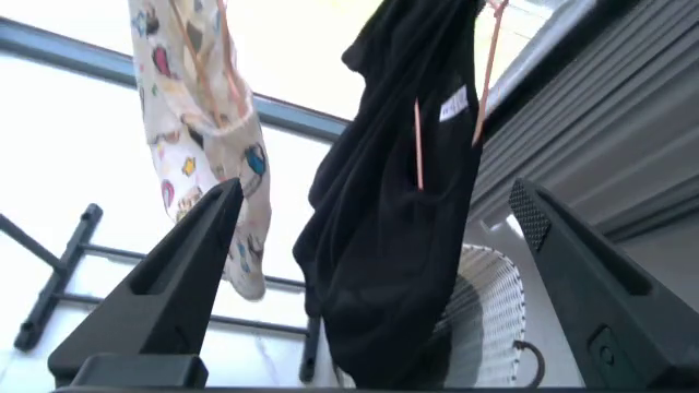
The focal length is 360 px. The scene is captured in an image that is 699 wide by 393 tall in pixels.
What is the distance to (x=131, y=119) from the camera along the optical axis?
1383 mm
